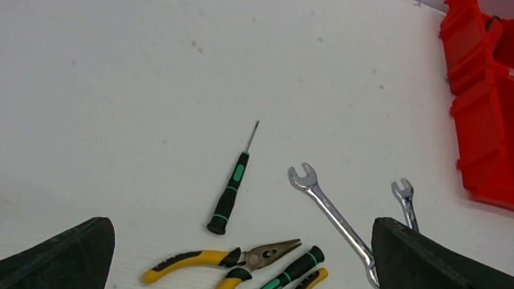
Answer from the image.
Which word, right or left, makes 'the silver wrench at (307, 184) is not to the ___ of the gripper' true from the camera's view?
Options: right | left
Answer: left
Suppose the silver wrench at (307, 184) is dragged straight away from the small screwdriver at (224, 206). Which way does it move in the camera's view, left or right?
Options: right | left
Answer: right
